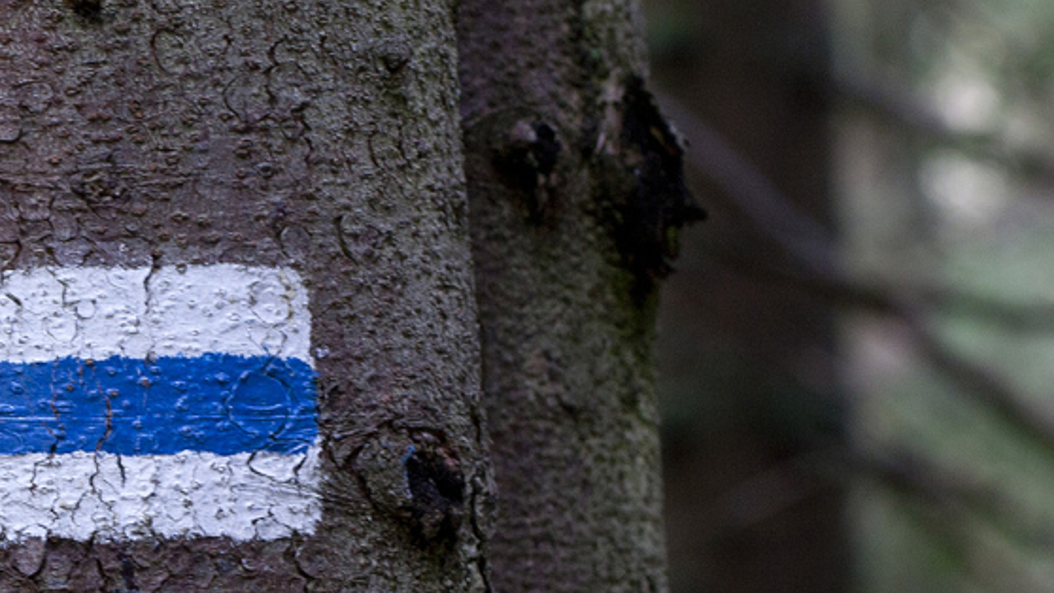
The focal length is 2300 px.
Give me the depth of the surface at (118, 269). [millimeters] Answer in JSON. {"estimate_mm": 815}
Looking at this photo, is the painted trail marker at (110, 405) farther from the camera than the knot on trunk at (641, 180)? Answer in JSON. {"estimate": false}
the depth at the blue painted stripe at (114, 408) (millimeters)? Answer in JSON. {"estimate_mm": 809}
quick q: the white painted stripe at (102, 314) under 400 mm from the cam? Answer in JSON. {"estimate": false}
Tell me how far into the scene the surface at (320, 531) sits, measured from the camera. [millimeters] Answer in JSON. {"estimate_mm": 824}
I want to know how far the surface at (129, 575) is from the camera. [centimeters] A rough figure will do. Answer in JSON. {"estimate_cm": 80}
